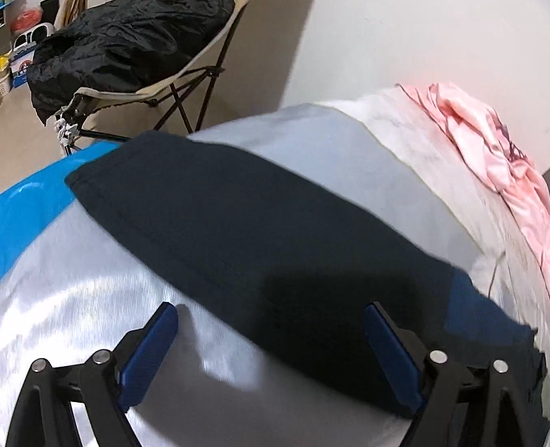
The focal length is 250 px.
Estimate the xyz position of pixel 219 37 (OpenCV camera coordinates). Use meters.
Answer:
(-0.119, -0.417, 0.432)

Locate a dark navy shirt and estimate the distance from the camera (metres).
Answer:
[257,232], 0.149 metres

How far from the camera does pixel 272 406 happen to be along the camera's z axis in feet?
0.336

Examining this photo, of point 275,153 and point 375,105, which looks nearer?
point 275,153

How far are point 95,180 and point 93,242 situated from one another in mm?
50

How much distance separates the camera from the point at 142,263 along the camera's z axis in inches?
4.85

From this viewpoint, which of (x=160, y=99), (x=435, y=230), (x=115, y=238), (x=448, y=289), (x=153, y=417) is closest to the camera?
(x=153, y=417)

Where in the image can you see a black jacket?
(127,41)

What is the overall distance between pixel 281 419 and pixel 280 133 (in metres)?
0.216

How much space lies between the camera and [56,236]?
11.2 centimetres

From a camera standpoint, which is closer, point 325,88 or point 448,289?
point 448,289

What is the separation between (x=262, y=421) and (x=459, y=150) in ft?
1.735

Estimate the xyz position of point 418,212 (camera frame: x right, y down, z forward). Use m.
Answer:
(0.143, -0.013, 0.220)

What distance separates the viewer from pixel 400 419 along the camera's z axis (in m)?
0.110

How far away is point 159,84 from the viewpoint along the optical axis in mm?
405

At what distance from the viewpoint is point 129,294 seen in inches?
4.42

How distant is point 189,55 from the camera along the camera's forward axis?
41.3 centimetres

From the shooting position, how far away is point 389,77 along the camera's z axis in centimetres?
54.5

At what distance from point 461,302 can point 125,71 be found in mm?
584

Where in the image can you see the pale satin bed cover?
(82, 281)
